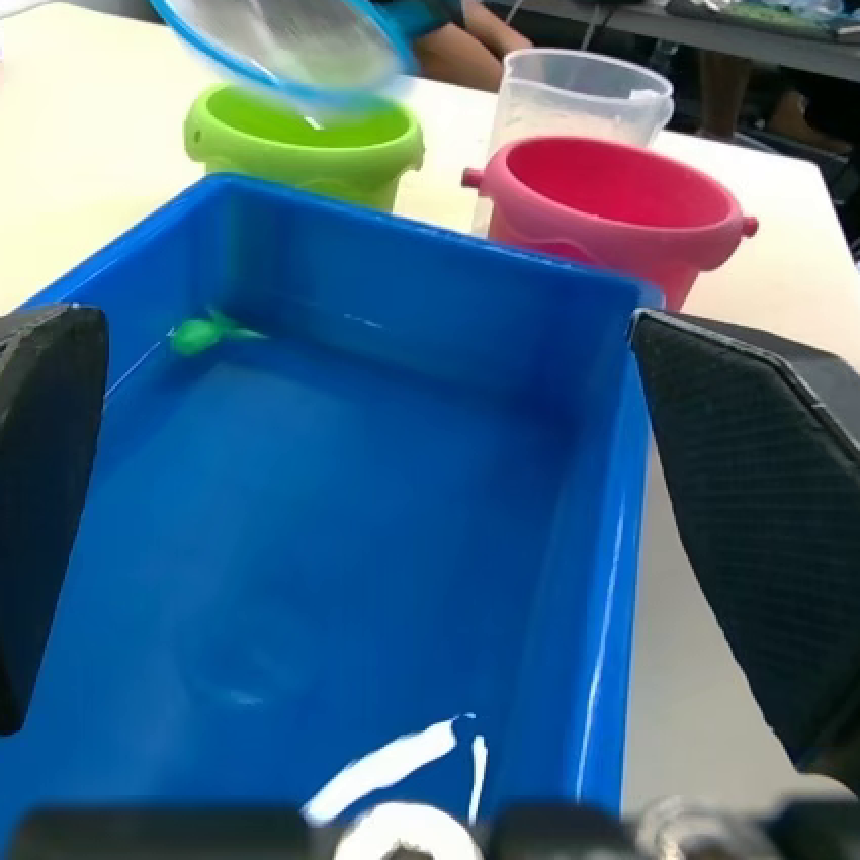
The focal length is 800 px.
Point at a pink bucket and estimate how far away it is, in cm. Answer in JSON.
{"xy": [567, 183], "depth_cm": 39.7}
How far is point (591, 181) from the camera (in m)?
0.396
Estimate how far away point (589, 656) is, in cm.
16.6
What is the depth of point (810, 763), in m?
0.067
